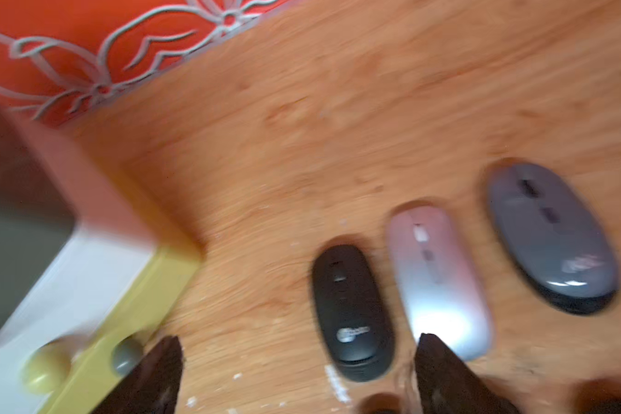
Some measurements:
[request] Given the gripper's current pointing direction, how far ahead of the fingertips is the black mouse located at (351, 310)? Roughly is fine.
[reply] 11 cm.
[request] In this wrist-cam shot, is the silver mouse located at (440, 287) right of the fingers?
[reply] Yes.
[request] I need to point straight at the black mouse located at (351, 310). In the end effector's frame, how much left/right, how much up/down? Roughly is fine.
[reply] 4 cm right; 11 cm down.
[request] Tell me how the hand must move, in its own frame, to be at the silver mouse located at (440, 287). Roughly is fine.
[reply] 11 cm right; 9 cm down; 12 cm forward.
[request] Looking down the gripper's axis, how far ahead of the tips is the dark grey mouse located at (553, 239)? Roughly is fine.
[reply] 12 cm.
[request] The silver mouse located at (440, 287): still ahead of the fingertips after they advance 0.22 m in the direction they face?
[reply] No.
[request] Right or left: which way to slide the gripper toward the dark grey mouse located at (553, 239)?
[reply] Right.
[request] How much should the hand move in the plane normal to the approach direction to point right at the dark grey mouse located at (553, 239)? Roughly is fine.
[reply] 18 cm right; 5 cm down.
